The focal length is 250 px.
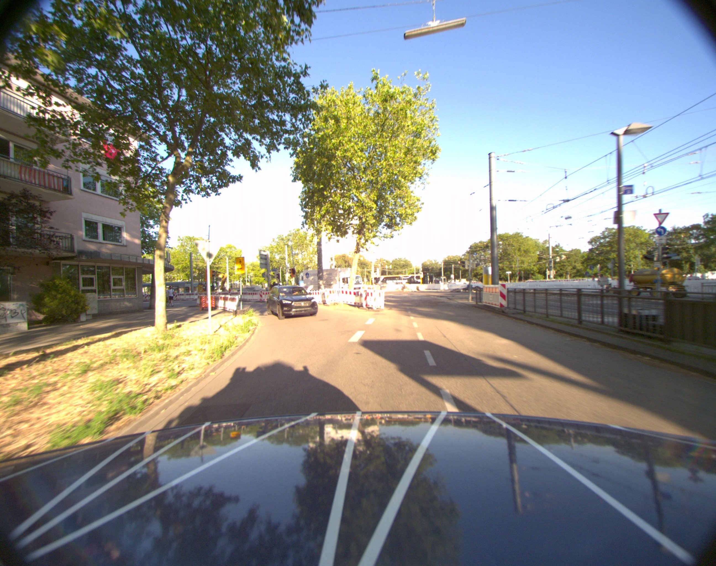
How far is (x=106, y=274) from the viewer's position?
15.0m

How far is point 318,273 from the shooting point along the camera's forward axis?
30.4 m

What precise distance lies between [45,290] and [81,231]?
138 inches

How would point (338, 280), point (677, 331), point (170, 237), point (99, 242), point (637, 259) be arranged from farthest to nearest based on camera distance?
point (637, 259) → point (170, 237) → point (338, 280) → point (99, 242) → point (677, 331)

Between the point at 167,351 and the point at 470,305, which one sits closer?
the point at 167,351

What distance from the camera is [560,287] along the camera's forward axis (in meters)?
28.5

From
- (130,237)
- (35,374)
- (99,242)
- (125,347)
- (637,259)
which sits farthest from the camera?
(637,259)

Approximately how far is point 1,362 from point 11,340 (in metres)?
4.25

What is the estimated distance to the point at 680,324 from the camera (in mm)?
4231

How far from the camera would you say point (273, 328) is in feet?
33.5

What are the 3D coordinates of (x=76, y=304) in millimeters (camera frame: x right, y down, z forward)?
(-12992, 843, 11560)

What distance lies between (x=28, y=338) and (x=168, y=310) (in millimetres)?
11046

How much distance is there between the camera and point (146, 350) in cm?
577

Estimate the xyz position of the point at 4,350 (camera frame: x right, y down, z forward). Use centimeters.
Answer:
(-998, 182, 706)

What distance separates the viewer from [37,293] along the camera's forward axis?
12.0 metres

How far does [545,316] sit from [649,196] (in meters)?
9.32

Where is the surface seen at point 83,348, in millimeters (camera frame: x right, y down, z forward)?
(-7591, 1714, 6914)

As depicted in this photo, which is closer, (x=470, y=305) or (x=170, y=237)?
(x=470, y=305)

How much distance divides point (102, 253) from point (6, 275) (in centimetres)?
373

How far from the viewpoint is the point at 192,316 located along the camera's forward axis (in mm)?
14921

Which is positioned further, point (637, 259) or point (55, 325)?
point (637, 259)

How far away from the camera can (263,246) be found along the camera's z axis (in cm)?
6904

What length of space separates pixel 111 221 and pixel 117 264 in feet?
10.1
